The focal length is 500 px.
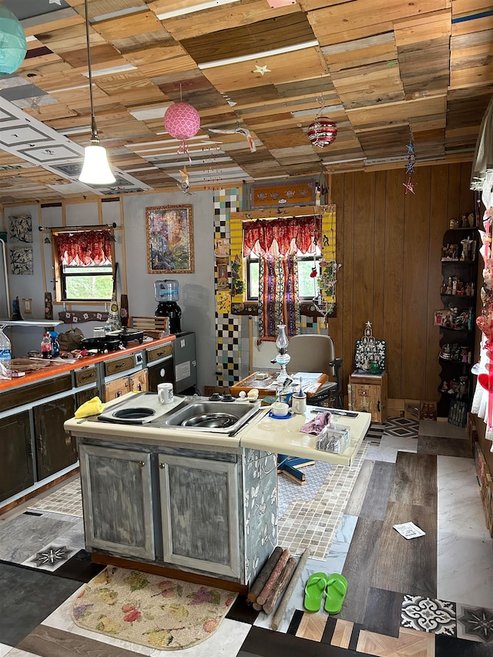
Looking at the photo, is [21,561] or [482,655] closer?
[482,655]

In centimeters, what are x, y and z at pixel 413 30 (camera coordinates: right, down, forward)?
(108, -193, 322)

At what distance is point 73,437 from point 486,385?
3.41 meters

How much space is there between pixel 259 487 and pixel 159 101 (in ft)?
10.9

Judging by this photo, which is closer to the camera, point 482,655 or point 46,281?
point 482,655

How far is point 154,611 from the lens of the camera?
105 inches

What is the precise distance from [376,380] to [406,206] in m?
2.00

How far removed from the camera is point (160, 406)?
10.6 ft

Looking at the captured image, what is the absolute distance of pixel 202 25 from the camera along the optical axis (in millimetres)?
3260

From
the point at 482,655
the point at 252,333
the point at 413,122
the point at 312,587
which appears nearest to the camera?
the point at 482,655

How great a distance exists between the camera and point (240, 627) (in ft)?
8.32

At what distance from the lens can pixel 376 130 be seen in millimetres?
4754

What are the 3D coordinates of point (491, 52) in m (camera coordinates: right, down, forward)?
(1.66, -1.87, 3.37)

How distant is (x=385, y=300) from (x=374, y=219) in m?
0.94

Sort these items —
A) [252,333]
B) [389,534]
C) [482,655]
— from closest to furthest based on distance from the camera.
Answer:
[482,655]
[389,534]
[252,333]

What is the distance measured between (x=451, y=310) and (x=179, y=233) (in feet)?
11.6

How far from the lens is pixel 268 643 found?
7.96 feet

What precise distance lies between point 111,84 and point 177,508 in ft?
10.9

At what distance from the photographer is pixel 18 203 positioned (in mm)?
7391

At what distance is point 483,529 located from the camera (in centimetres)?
343

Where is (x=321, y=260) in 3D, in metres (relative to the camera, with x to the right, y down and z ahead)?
(0.90, -0.82, 5.99)

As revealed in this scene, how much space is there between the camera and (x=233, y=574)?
272 cm

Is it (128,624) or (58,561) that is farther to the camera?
(58,561)
